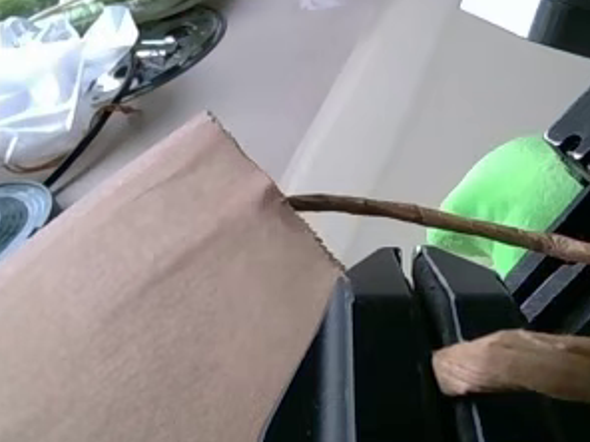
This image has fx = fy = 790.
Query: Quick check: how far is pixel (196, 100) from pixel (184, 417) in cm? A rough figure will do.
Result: 42 cm
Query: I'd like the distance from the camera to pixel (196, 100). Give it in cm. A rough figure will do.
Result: 53 cm
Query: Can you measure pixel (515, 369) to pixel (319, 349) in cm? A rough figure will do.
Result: 2 cm
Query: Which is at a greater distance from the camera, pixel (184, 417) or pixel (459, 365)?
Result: pixel (184, 417)
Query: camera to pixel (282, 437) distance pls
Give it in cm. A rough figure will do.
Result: 6 cm
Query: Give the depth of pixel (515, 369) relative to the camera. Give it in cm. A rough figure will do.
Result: 6 cm
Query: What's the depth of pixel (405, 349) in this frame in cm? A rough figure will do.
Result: 7 cm
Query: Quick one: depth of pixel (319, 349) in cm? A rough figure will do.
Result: 7 cm
